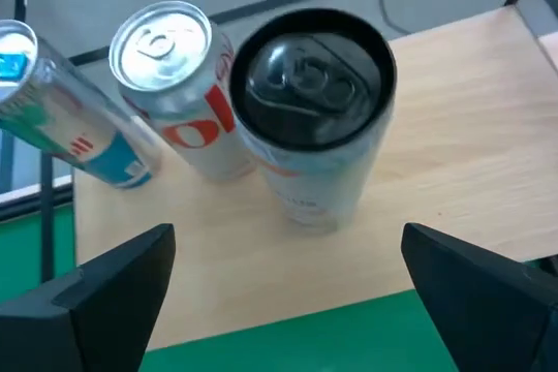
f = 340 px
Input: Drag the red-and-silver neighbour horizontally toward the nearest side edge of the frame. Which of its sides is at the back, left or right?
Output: right
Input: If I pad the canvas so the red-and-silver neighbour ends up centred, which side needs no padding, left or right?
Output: right
